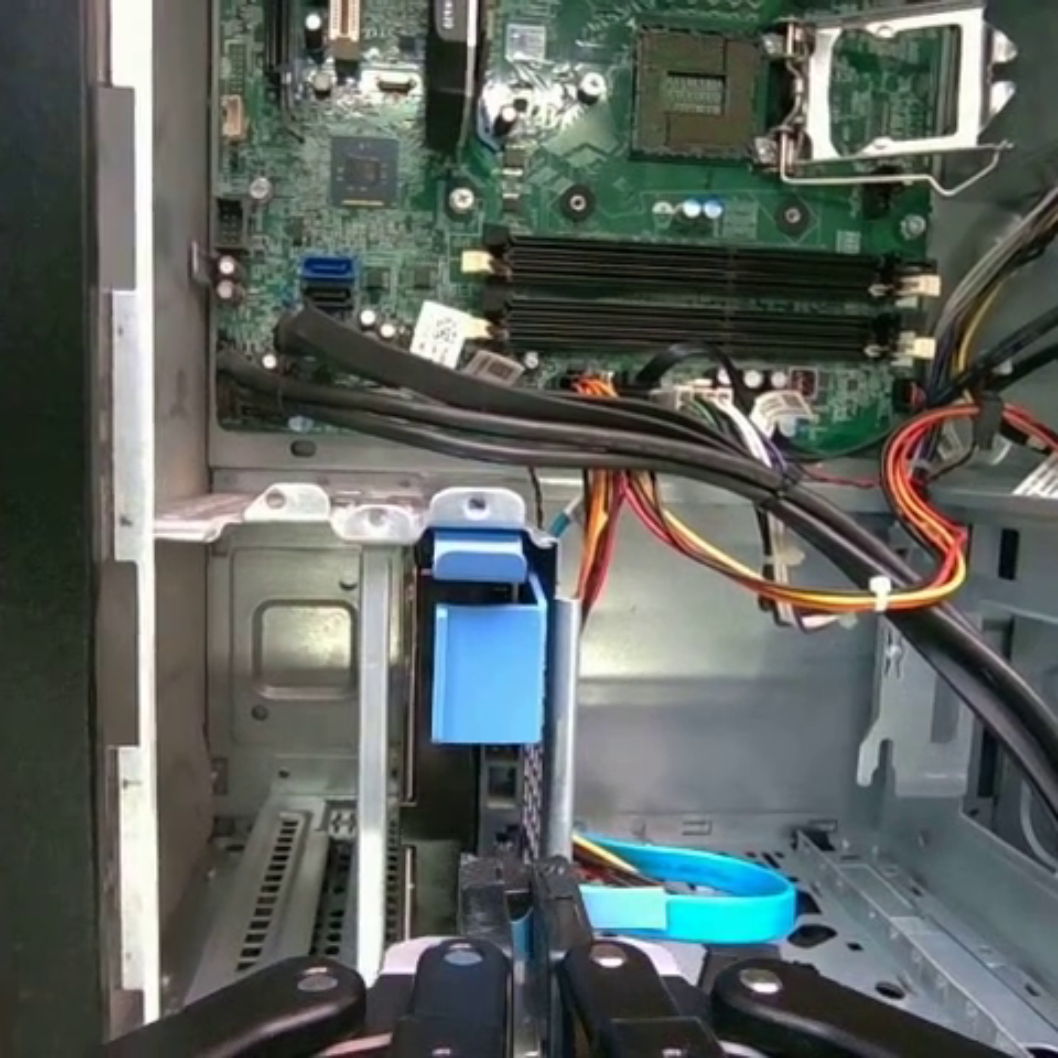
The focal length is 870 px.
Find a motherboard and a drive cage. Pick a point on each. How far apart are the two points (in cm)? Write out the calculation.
Motherboard: pixel (424, 199), depth ≈ 28.7 cm
Drive cage: pixel (298, 662), depth ≈ 31.4 cm
Gap across the image ≈ 16.3 cm
Depth gap = 31.4 − 28.7 = 2.7 cm
Straight-line distance = √(gap across the image² + depth gap²) = √(16.3² + 2.7²) = 16.5 cm
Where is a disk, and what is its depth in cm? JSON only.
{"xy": [488, 662], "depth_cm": 16.2}
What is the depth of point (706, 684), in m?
0.33
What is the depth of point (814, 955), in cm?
25.9
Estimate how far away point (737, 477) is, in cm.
24.1
